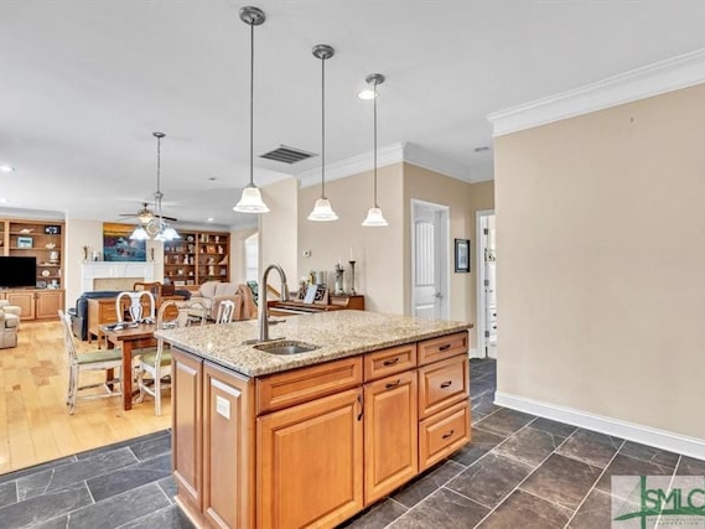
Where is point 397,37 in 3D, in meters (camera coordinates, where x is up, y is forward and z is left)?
(1.38, 2.41, -0.27)

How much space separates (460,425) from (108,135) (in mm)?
4279

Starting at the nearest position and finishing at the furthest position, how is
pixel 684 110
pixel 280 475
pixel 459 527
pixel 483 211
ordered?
pixel 280 475 → pixel 459 527 → pixel 684 110 → pixel 483 211

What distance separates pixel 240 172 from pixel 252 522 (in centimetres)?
483

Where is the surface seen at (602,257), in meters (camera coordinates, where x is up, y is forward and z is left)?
(0.06, 3.12, -1.94)

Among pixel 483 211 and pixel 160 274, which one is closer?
pixel 483 211

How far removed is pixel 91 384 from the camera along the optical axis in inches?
170

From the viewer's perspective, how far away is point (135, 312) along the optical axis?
4.38m

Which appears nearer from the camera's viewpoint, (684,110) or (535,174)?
(684,110)

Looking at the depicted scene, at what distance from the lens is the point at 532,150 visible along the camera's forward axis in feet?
11.6

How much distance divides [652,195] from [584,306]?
94 centimetres

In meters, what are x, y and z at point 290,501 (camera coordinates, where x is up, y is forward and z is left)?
(-1.03, 1.71, 0.27)

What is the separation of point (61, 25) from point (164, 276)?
9.89m

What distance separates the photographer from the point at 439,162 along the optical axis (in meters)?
4.97

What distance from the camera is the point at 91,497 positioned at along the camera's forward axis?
7.21 feet

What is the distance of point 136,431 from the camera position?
313 centimetres

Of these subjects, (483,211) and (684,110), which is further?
(483,211)

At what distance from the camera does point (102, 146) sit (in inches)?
173

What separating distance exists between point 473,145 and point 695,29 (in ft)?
7.16

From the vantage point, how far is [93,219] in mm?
9592

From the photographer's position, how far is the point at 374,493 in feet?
6.79

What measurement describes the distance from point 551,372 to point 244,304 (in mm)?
5247

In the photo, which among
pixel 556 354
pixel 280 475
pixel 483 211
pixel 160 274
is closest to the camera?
pixel 280 475
